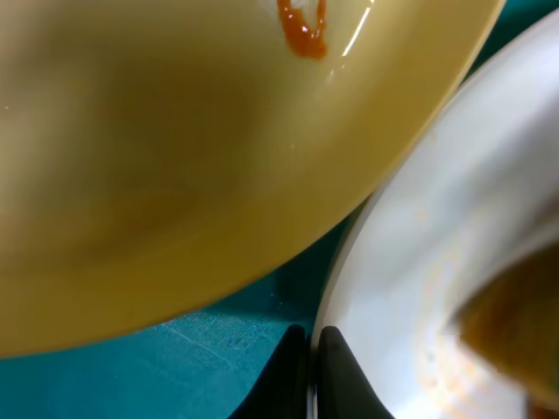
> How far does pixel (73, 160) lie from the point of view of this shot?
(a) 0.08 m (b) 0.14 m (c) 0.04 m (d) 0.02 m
(a)
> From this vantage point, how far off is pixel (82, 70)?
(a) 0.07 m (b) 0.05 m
(a)
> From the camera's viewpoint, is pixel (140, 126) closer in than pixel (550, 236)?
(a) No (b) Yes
(b)
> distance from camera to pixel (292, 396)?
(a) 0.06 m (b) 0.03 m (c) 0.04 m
(a)
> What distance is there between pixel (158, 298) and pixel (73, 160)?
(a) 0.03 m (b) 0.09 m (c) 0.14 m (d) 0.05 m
(a)
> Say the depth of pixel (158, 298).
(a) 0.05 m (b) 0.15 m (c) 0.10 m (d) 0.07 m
(d)
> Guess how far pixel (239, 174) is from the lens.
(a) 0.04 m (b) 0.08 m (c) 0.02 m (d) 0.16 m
(b)
